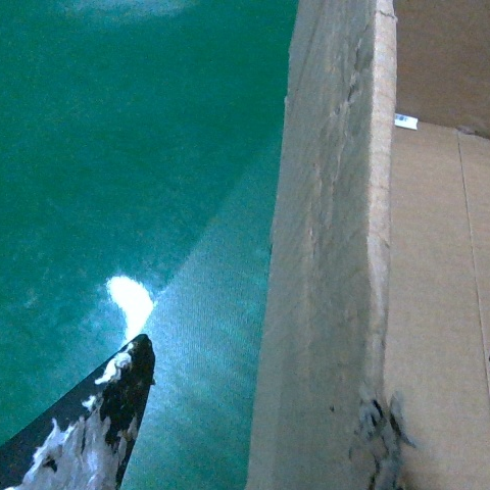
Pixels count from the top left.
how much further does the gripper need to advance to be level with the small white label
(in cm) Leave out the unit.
28.3
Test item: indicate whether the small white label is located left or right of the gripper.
right
